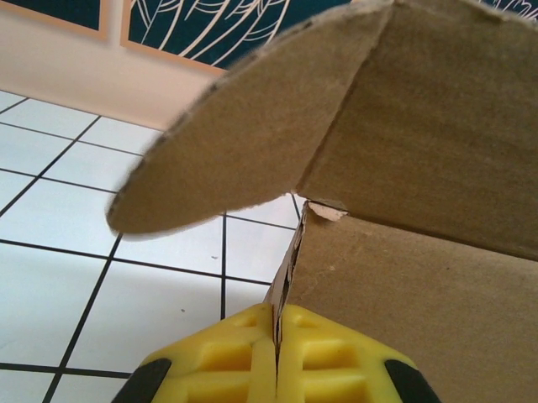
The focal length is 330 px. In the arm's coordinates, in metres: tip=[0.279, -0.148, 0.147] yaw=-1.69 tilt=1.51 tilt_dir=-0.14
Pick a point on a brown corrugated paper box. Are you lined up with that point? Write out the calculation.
Brown corrugated paper box: pixel (389, 111)
Spot straight below the gripper: (272, 324)
Offset right in the image ≈ -0.002 m
Offset up in the image ≈ -0.010 m (measured parallel to the ground, though from here the point appears above the landing spot)
Image right, in the arm's axes = (cos(yaw), sin(yaw)) = (cos(-1.69), sin(-1.69)) = (-0.119, -0.993)
Image up, in the arm's axes = (-sin(yaw), cos(yaw)) = (0.993, -0.119)
Move = offset right × image right + offset up × image up = -0.002 × (-0.119, -0.993) + (-0.010) × (0.993, -0.119) = (-0.010, 0.003) m
Goal = tip + move = (0.279, -0.148) + (-0.010, 0.003) = (0.269, -0.145) m
Distance to move = √((-0.010)² + 0.003²) = 0.010 m
Lined up (within 0.02 m)? 0.010 < 0.02, so yes
